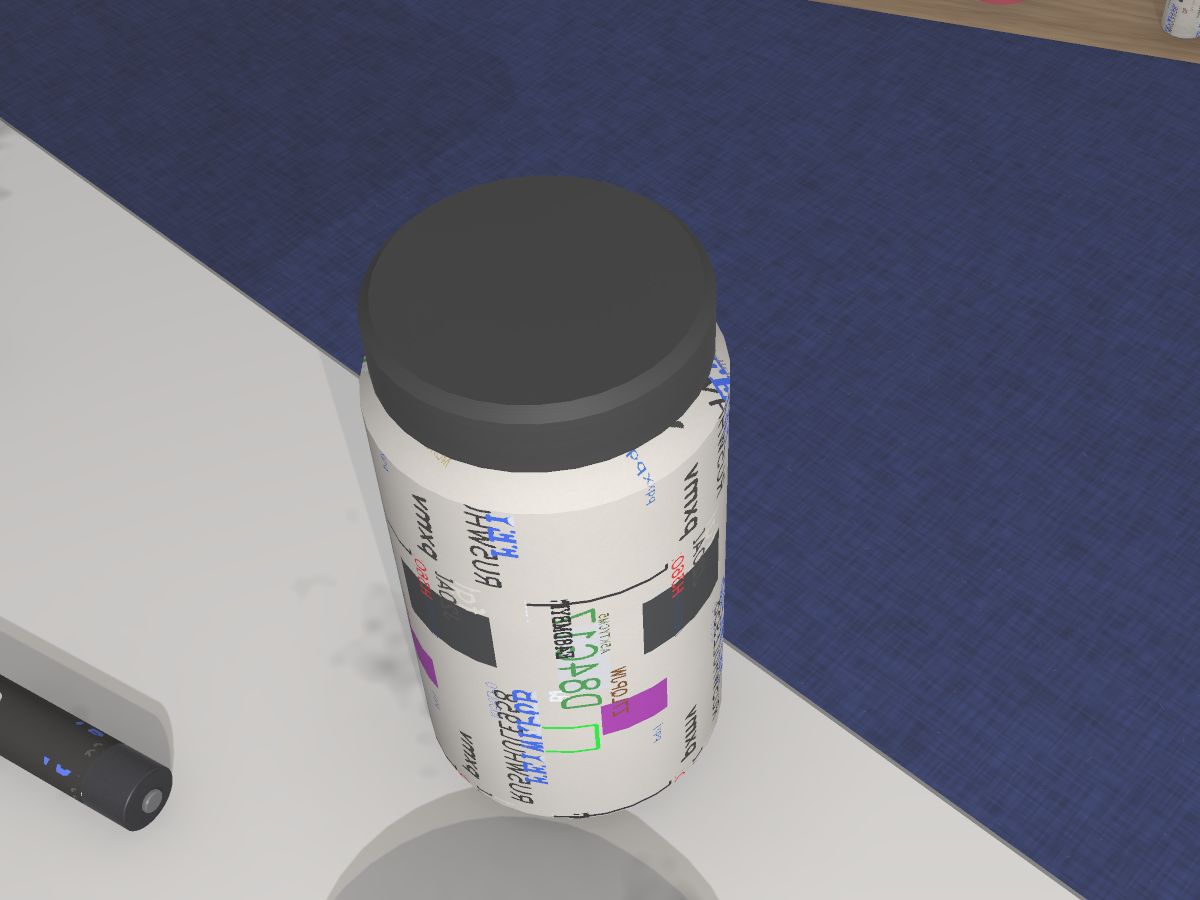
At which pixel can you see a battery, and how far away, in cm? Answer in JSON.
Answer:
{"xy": [80, 759], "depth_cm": 32.7}

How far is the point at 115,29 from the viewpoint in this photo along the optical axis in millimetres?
2082

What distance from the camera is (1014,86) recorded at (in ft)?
6.310

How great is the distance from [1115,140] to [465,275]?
1736mm

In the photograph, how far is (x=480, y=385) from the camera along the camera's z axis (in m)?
0.241

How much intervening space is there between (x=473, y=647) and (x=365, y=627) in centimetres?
8.5

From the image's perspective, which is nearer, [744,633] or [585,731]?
[585,731]

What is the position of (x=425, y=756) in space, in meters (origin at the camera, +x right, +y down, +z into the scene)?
(-0.037, 0.065, 0.340)

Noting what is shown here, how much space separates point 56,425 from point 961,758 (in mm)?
1050

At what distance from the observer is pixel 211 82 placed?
1.996 meters

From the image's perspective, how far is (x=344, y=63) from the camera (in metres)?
2.011

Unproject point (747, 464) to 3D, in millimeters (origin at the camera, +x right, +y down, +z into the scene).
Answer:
(142, 14, 1548)

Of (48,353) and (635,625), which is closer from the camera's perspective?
(635,625)

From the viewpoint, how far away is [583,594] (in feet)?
0.875

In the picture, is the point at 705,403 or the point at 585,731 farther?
the point at 585,731

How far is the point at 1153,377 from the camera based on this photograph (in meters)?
1.601

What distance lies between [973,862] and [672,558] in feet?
0.330

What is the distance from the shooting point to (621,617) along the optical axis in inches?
10.81
